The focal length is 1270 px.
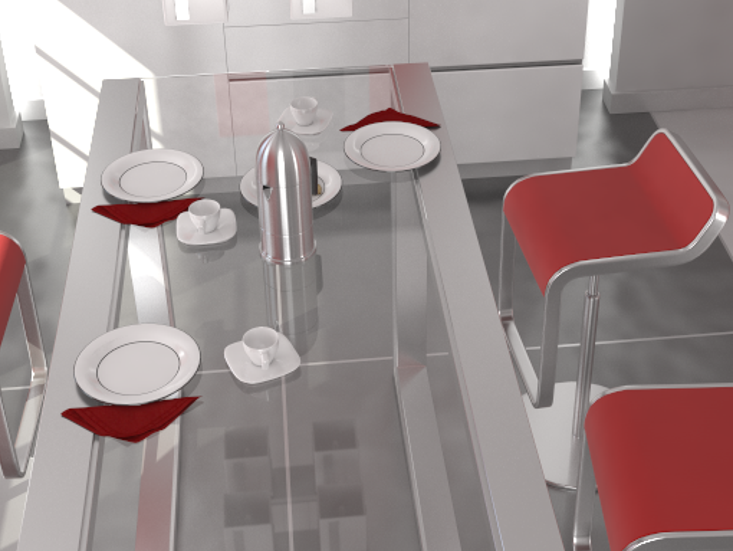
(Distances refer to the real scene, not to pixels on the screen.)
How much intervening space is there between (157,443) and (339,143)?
98 cm

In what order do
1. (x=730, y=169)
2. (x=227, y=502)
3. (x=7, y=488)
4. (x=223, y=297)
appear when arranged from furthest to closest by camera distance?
(x=730, y=169), (x=7, y=488), (x=223, y=297), (x=227, y=502)

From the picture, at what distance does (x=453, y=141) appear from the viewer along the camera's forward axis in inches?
174

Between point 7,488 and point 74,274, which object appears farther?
point 7,488

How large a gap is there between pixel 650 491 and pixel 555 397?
129cm

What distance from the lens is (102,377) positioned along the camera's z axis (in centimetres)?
222

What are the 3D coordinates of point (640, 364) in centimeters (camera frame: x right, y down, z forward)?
(81, 26, 374)

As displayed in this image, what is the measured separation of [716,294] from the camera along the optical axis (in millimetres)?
4005

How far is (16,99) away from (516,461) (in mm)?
3432

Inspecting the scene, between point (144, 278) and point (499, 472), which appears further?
point (144, 278)

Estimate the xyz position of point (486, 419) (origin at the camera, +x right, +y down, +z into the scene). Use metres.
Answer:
(0.20, 0.24, 2.12)

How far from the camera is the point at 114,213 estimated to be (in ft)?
8.63

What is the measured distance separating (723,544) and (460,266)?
27.5 inches

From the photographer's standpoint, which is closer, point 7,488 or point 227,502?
point 227,502

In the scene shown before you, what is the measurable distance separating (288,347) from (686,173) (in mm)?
1246

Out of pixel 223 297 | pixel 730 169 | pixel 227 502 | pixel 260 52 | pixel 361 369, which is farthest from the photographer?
pixel 730 169

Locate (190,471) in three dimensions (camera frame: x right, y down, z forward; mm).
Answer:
(-276, 306, 2043)

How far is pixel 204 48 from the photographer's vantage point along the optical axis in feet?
13.6

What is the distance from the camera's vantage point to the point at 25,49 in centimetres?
482

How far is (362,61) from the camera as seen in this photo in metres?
4.21

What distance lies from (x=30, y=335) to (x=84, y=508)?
134cm

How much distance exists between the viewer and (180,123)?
9.62ft

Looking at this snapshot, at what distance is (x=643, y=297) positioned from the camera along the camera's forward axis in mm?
4003
